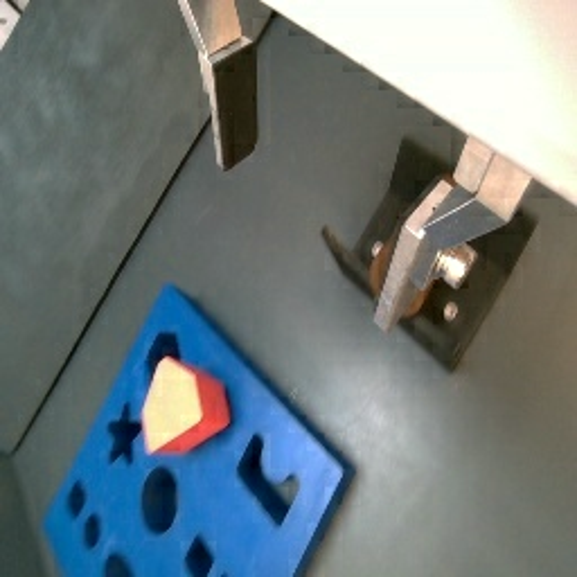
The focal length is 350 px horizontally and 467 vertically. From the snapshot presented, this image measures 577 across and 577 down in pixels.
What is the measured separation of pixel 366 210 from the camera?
0.35 m

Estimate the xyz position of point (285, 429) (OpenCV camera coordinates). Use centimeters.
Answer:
(0.3, 8.4, 28.5)

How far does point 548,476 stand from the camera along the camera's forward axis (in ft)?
0.83

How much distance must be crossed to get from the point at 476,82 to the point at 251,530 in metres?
0.28

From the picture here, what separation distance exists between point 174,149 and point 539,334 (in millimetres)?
423

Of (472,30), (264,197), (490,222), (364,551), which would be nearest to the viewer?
(472,30)

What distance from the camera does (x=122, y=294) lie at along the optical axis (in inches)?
18.20

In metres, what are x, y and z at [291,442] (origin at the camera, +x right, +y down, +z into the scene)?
(0.008, 0.091, 0.281)

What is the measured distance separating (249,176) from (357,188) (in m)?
0.13

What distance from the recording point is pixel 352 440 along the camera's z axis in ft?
1.02

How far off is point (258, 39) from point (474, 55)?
46.8 centimetres

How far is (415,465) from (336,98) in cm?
29.8

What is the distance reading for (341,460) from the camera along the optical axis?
0.28m

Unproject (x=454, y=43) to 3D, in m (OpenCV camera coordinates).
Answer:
(0.032, -0.034, 0.065)

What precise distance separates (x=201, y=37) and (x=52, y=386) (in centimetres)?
48.1

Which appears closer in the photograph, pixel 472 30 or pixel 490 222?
pixel 472 30

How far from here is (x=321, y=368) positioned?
13.25 inches

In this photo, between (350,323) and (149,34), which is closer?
(350,323)

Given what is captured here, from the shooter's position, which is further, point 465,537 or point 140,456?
point 140,456

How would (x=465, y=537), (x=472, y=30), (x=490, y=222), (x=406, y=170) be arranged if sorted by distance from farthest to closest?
1. (x=406, y=170)
2. (x=465, y=537)
3. (x=490, y=222)
4. (x=472, y=30)

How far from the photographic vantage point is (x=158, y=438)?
0.27 m

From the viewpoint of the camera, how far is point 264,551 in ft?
0.88

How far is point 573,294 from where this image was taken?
0.891 feet
